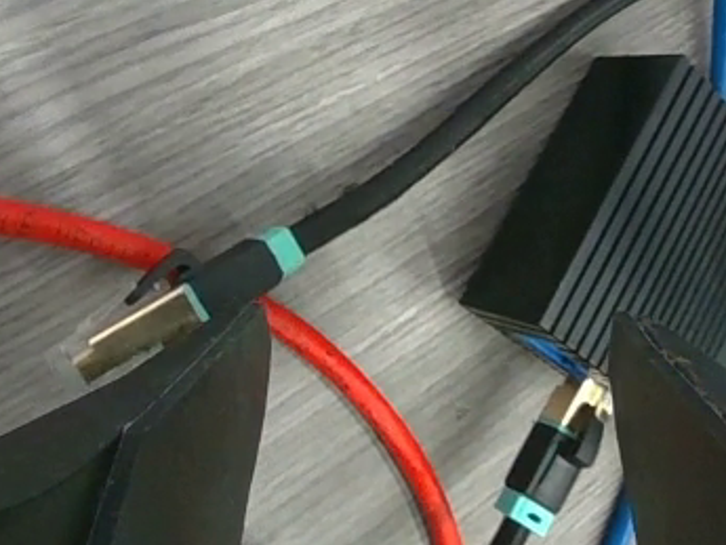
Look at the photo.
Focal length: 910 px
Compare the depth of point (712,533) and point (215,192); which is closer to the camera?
That would be point (712,533).
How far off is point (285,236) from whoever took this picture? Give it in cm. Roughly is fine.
It's roughly 16 cm from the lens.
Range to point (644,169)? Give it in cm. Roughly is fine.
18 cm.
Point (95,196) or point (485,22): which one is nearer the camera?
I'd say point (95,196).
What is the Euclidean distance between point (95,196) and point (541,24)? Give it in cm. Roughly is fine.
Close to 10 cm.
